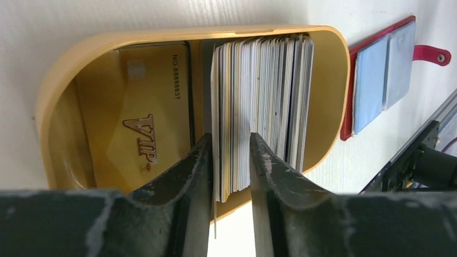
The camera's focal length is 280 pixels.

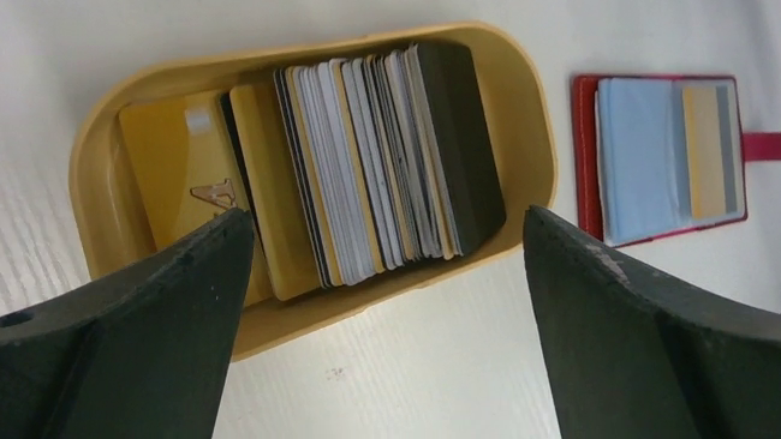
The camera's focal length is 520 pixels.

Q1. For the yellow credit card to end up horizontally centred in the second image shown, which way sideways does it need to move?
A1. right

